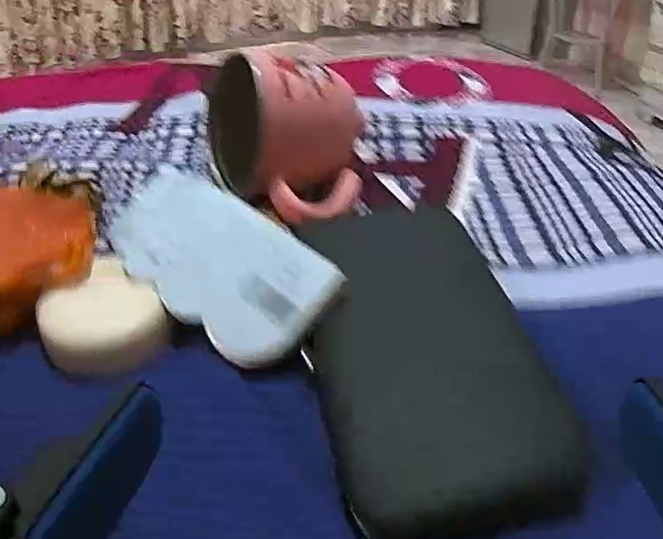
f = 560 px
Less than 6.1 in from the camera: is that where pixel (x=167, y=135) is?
no

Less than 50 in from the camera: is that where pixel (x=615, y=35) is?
no

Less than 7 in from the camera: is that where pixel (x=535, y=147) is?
no

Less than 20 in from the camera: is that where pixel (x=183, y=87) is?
yes

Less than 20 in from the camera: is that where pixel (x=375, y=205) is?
yes

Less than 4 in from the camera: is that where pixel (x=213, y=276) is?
no

